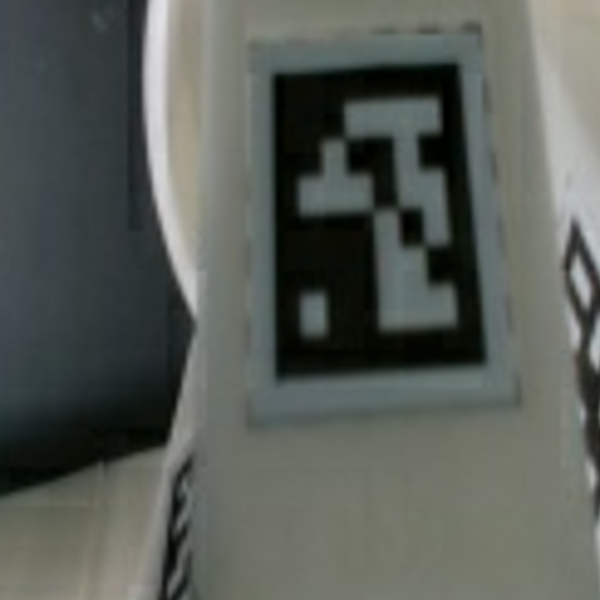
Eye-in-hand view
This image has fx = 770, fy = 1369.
Of pixel (587,218) and pixel (130,435), the one sitting further away is pixel (130,435).
In this image, the depth of pixel (46,204) is roughly 7 inches.
Pixel (95,233) is at a depth of 8 inches.
The real-world distance between pixel (587,218) and pixel (46,204) is approximately 5 inches.
Looking through the camera, pixel (189,464) is about 6 inches away.
